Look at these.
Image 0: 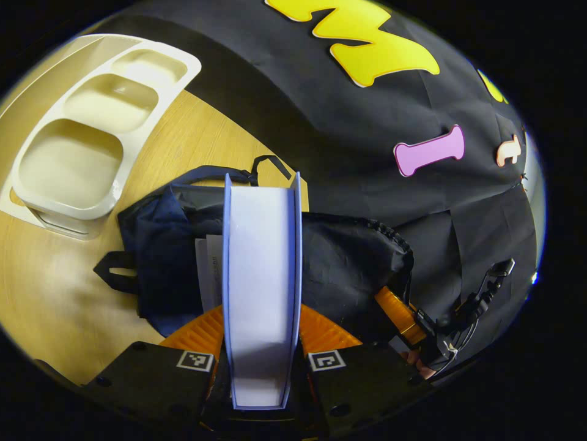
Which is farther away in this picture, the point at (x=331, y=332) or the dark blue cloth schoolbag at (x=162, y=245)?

dark blue cloth schoolbag at (x=162, y=245)

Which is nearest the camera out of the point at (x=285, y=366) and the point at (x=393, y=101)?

point at (x=285, y=366)

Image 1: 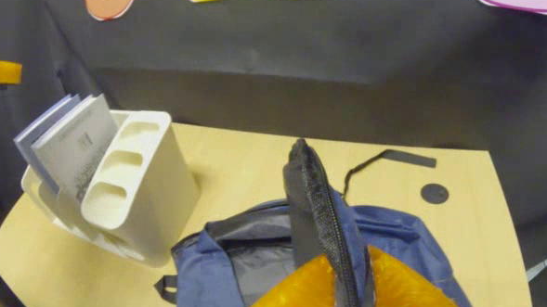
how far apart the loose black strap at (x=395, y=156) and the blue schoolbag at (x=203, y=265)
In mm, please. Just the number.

459

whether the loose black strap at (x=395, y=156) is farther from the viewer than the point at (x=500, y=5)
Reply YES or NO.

YES

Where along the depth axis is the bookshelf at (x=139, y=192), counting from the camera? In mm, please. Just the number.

431

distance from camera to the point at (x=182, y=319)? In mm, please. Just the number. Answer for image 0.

211

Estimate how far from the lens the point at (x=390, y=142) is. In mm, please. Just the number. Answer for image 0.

436

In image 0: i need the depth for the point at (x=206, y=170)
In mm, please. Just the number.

315

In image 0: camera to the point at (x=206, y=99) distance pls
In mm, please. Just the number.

365

